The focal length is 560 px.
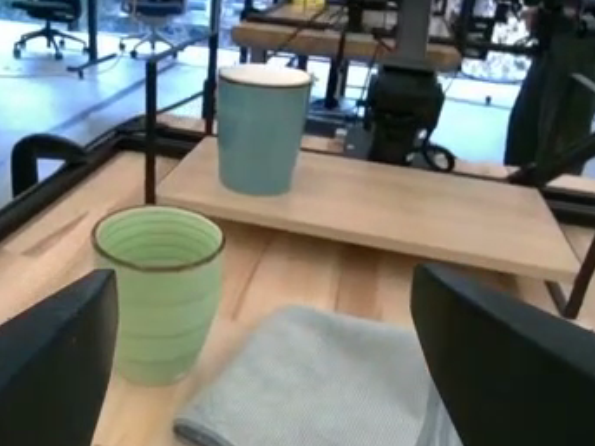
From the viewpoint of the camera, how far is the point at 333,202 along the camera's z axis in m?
0.593

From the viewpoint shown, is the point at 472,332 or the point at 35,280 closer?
the point at 472,332

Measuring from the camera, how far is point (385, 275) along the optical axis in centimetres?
56.7

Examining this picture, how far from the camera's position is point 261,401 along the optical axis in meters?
0.368

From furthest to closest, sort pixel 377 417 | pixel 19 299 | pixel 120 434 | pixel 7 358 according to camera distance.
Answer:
1. pixel 19 299
2. pixel 377 417
3. pixel 120 434
4. pixel 7 358

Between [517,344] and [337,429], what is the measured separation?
0.989ft

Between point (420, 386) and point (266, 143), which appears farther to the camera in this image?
point (266, 143)

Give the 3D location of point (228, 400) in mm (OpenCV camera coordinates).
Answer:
(-46, 113, 363)

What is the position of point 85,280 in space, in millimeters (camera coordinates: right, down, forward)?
(-38, 10, 96)

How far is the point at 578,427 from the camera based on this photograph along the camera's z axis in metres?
0.072

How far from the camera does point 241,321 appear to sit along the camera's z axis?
1.530 feet

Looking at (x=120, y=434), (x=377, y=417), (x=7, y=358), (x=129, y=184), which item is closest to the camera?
(x=7, y=358)

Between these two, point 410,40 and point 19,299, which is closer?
point 19,299

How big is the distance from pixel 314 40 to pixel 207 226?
1666 mm

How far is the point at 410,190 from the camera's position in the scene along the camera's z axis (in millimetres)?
648

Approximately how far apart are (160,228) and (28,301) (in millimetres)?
146

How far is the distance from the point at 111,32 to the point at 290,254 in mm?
4817

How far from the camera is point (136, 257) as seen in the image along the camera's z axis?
1.283 feet

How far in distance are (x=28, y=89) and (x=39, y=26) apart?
4.857 feet

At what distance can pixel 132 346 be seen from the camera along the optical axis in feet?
1.163

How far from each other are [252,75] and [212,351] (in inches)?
10.56

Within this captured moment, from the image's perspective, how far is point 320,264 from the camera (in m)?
0.566

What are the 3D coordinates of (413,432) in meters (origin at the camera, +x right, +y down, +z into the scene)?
(0.070, 0.130, 0.371)
